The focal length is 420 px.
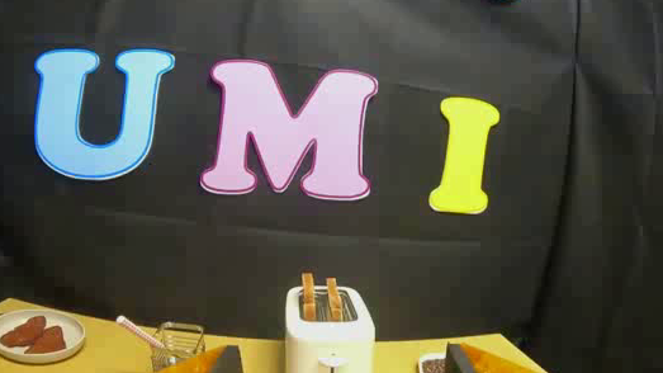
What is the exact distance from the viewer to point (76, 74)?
0.74 metres

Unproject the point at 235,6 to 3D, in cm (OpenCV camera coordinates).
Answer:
(-20.8, -43.4, 78.8)

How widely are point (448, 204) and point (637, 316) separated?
1.807 feet

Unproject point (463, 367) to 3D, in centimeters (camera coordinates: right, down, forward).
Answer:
(4.3, 7.0, 12.2)

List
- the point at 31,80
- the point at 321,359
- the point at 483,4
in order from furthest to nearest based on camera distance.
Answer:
the point at 483,4, the point at 31,80, the point at 321,359

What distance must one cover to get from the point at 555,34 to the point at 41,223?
1.36 meters

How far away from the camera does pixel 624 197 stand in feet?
2.66

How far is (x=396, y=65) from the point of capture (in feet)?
2.77

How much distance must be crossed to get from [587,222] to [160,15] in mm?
1126

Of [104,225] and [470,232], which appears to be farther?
[470,232]

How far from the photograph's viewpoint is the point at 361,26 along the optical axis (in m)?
0.83

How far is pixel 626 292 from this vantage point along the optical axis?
752mm

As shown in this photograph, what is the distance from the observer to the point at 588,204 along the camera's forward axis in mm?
881

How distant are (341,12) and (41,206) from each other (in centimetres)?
81.6

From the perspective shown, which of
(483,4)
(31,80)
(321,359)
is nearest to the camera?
(321,359)

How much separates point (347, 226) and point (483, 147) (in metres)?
0.36

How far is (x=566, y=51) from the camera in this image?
3.036 ft

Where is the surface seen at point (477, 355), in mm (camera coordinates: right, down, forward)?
(50, 68, 128)

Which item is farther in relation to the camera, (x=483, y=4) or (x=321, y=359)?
(x=483, y=4)

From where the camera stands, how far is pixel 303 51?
81.2 cm

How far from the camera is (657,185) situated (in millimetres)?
730

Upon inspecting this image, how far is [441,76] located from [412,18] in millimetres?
168

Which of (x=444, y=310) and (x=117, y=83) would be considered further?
(x=444, y=310)
